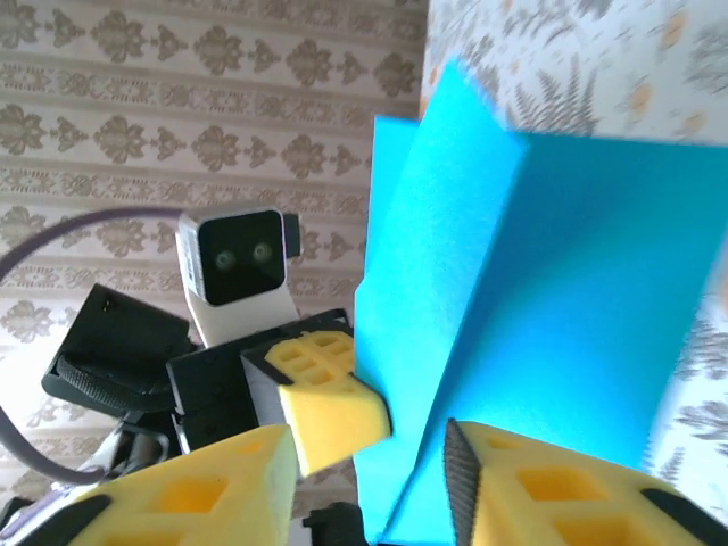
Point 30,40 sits 59.6 centimeters from the camera.
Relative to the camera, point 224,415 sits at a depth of 19.9 centimeters.
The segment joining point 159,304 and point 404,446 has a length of 63.6 centimeters.
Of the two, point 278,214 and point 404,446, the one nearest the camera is point 404,446.
